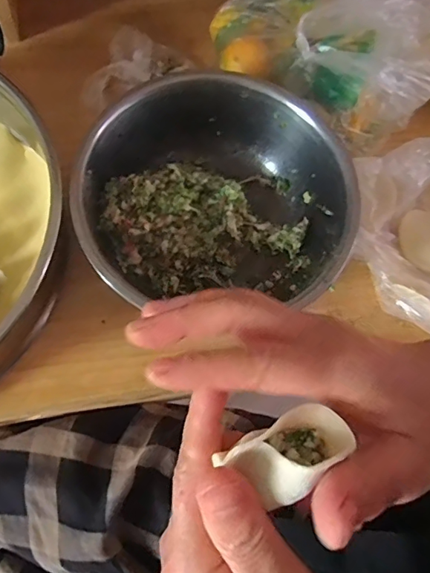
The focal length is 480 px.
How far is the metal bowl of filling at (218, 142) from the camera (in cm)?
41.9
